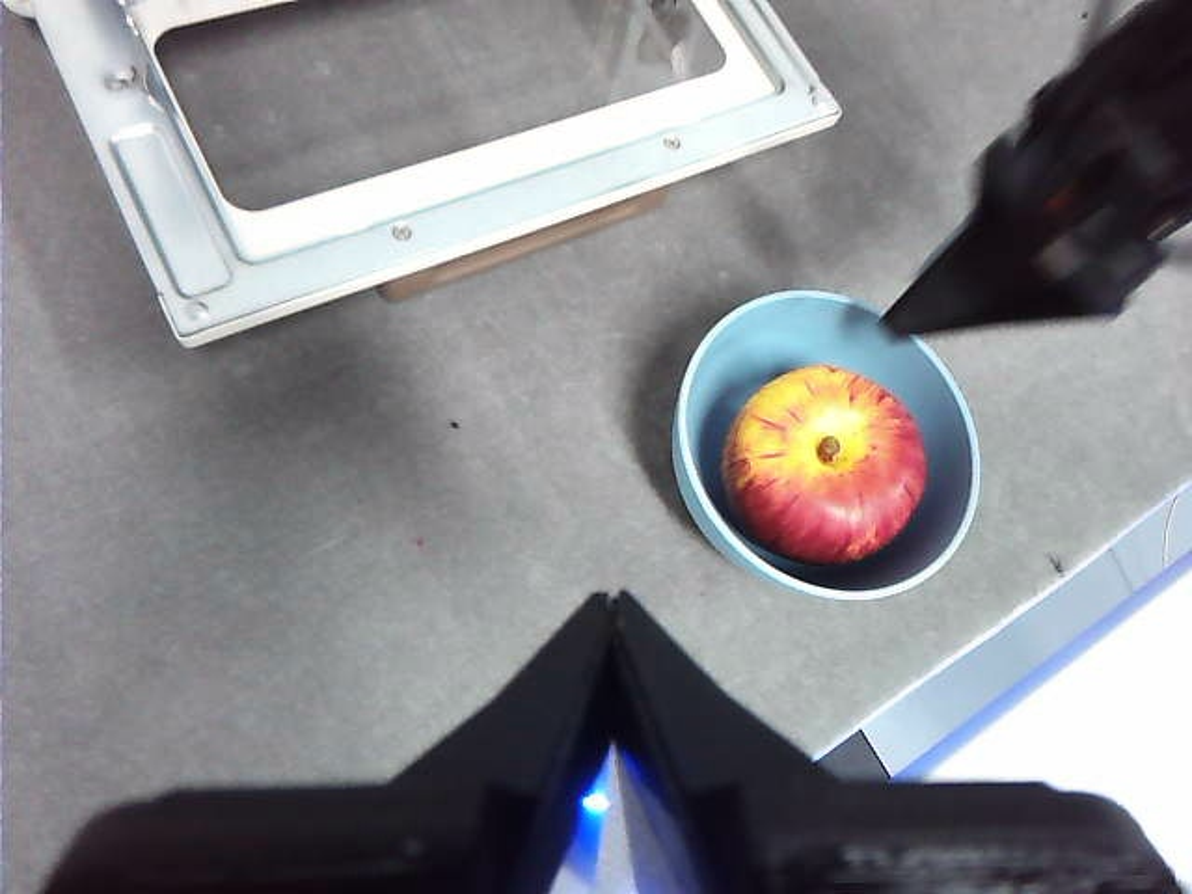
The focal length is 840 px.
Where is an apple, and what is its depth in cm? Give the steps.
Pixel: (826, 457)
Opposite edges: (733, 421), (913, 511)
Apparent size = sqrt((913 - 733)^2 + (511 - 421)^2) = 201 px
Actual size ≈ 7.4 cm
Distance from the camera = focal length * actual size / apparent size = 840 * 7.4 / 201 = 30.9 cm
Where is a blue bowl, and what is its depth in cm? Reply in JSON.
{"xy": [788, 330], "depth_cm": 34.7}
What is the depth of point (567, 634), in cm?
11.4
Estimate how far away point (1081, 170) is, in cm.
25.8
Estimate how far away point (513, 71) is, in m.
0.405
